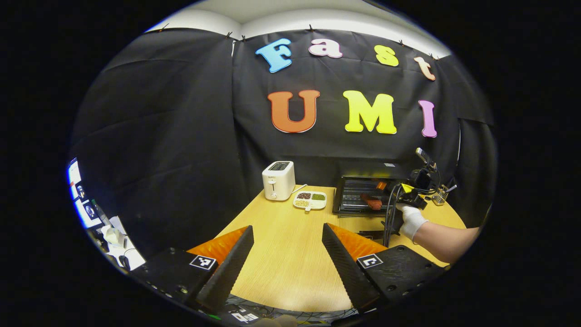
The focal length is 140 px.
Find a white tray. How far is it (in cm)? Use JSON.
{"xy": [311, 203], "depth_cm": 61.2}
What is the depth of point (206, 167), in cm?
70.9
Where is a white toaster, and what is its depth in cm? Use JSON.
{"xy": [279, 183], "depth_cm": 64.0}
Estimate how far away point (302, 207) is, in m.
0.595
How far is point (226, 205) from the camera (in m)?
0.857
